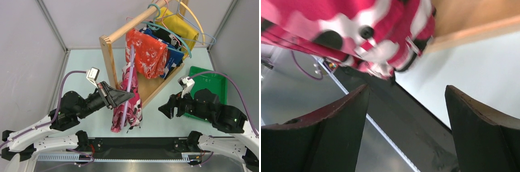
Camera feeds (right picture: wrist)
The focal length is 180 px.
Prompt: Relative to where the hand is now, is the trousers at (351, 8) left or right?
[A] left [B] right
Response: A

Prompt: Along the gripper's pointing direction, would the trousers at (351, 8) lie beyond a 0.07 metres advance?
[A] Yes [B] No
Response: A

